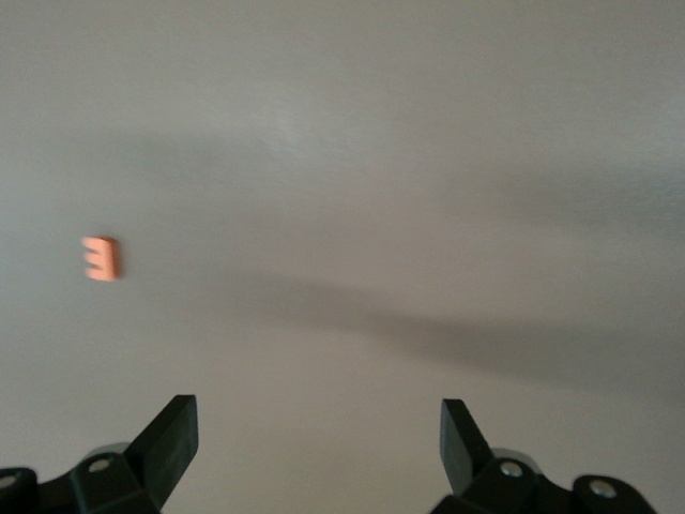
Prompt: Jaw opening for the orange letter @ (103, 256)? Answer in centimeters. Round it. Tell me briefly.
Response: A grasp on the orange letter @ (103, 256) requires a jaw opening of about 2 centimeters.

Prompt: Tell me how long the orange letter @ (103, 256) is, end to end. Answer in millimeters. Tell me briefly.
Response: In the real world, the longest dimension of the orange letter @ (103, 256) is about 32 millimeters.

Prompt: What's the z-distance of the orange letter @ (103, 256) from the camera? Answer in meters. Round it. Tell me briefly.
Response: The camera sees the orange letter @ (103, 256) at a depth of 0.30 meters.

